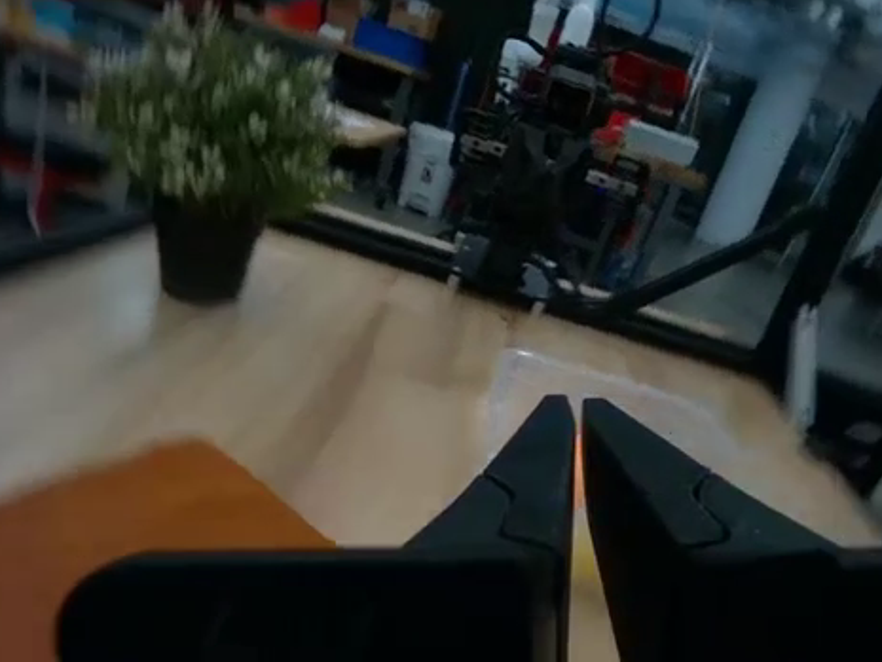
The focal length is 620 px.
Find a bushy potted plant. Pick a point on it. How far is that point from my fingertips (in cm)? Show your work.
Where the fingertips would meet: at (578, 434), depth ≈ 11.0 cm
Bushy potted plant: at (211, 114), depth ≈ 42.7 cm
Forward = object depth - fingertip depth = 42.7 - 11.0 = 31.7 cm
Right of the fingertips ≈ -22.7 cm
Down from the fingertips ≈ -16.7 cm
Distance = √(forward² + right² + down²) = √(31.7² + (-22.7)² + (-16.7)²) = 42.4 cm
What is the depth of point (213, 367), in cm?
43.2
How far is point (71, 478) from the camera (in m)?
0.297
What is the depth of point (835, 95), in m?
4.680
